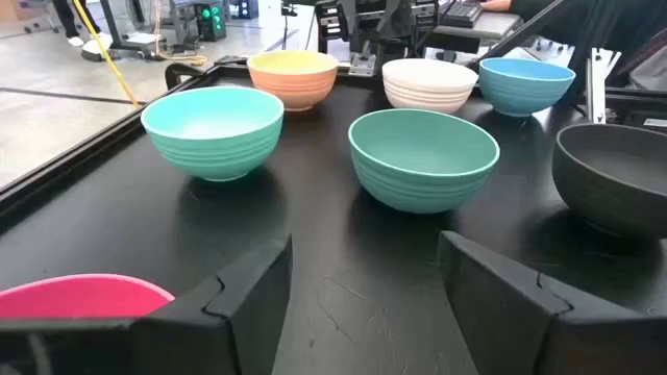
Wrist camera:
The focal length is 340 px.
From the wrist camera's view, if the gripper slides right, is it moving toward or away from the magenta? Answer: away from
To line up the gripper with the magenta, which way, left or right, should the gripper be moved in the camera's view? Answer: left
